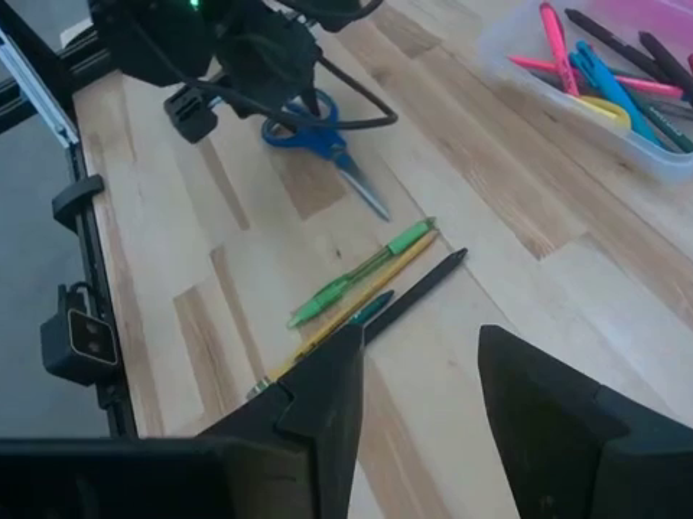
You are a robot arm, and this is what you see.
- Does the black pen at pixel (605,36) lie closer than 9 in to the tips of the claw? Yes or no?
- No
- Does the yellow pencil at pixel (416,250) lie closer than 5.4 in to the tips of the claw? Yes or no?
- No
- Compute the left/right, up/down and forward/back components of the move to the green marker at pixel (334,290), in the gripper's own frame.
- Left: 1.8 in, down: 3.6 in, forward: 9.3 in
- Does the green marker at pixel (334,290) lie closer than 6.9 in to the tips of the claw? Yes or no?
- No
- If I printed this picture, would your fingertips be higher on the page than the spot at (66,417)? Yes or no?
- Yes
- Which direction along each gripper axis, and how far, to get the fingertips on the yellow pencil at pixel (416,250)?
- Right: 0.7 in, down: 2.5 in, forward: 9.9 in
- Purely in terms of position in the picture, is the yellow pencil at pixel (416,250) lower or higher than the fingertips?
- Higher
